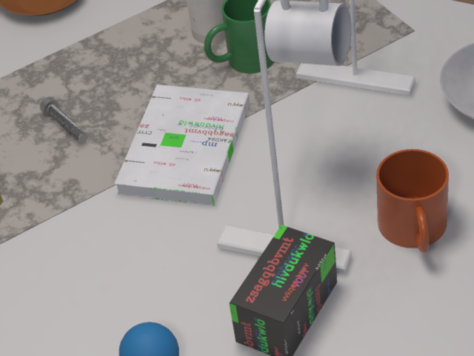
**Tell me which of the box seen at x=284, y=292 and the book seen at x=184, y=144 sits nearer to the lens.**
box

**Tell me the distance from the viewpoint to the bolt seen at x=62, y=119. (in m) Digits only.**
1.6

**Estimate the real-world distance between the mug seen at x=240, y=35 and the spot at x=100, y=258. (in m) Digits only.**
0.4

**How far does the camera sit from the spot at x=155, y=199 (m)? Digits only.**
1.5

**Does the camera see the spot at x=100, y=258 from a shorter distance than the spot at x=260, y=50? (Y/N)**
N

